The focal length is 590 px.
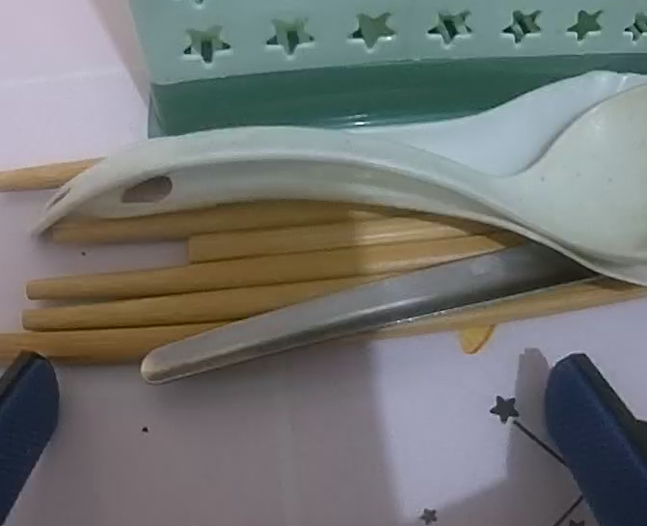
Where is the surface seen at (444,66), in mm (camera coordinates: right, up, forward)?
(31, 49, 143)

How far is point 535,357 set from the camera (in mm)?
128

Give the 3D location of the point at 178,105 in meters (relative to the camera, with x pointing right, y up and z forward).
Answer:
(-0.036, 0.038, 0.141)

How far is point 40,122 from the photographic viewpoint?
162 mm

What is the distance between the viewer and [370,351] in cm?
12.8

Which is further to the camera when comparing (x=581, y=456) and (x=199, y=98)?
(x=199, y=98)

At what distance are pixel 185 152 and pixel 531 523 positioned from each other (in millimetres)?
101

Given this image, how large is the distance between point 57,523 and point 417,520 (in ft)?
0.243

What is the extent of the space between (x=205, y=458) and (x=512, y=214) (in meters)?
0.077

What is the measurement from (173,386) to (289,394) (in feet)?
0.082

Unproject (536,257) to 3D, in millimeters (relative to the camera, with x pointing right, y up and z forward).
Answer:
(42, 1, 113)

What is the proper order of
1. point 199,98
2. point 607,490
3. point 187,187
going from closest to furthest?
point 607,490 < point 187,187 < point 199,98

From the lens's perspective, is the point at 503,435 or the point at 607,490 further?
the point at 503,435

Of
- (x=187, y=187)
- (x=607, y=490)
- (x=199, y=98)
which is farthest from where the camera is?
(x=199, y=98)

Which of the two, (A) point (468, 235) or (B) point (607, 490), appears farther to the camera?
(A) point (468, 235)

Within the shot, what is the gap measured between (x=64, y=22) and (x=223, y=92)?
0.092 meters

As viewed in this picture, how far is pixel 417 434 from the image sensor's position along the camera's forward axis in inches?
4.73

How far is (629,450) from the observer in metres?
0.083

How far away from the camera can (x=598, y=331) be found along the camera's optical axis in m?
0.130

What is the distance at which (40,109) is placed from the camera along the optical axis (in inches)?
6.48

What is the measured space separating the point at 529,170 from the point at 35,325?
112 millimetres

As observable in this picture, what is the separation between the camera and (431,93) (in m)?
0.149

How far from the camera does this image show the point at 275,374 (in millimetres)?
126
